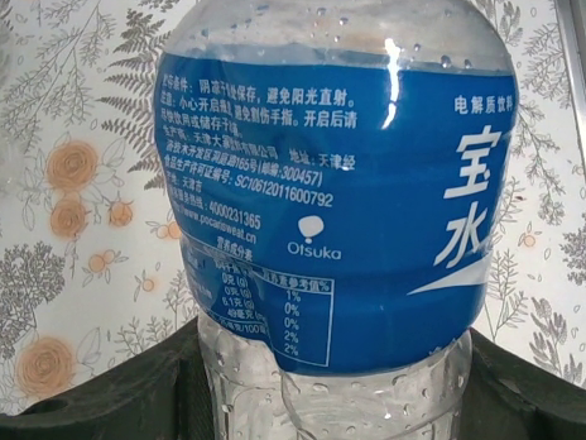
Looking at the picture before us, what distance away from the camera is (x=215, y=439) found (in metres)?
0.12

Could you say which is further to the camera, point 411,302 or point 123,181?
point 123,181

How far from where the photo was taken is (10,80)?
0.41 meters

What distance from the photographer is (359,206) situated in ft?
0.21

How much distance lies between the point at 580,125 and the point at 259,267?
34.9 cm

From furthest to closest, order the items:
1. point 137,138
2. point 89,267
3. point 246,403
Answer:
point 137,138 > point 89,267 > point 246,403

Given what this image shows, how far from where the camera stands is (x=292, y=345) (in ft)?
0.25

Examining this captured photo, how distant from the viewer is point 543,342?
30.4cm

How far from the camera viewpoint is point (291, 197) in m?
0.07

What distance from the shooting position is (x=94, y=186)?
37.8cm

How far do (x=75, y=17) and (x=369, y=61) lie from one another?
0.43 metres

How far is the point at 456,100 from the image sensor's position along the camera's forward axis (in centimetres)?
6.3

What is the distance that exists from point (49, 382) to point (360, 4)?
13.83 inches

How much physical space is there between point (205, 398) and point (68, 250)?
291 millimetres

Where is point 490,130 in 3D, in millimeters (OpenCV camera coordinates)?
(27, -12, 68)

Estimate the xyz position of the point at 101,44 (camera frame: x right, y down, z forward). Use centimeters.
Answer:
(-15.1, -13.9, 41.4)

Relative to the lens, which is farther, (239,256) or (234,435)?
(234,435)

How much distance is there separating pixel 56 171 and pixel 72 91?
2.61 inches

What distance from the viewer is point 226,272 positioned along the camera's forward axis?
80 millimetres

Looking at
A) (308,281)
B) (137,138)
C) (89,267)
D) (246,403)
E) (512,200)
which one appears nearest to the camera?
(308,281)

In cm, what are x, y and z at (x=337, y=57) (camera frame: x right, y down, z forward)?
(0.6, -2.0, 6.3)

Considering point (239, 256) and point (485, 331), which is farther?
point (485, 331)

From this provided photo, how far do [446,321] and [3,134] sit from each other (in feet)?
1.30
